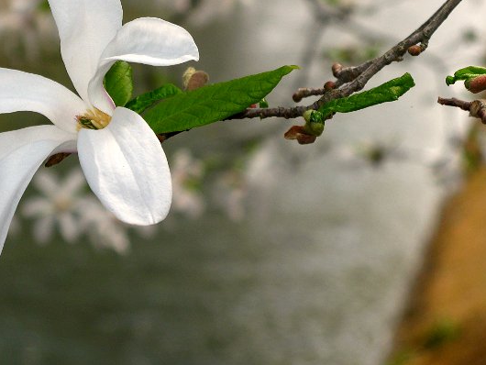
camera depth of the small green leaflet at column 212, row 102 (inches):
12.0
